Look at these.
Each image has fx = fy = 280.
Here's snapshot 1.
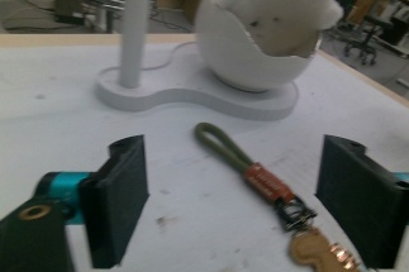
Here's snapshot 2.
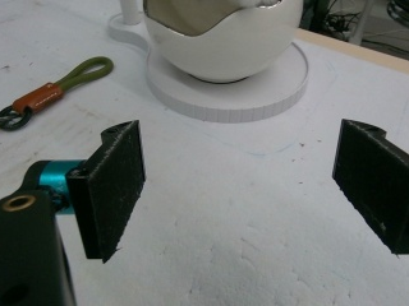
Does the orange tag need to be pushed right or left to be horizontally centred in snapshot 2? right
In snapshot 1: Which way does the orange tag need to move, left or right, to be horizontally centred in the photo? left
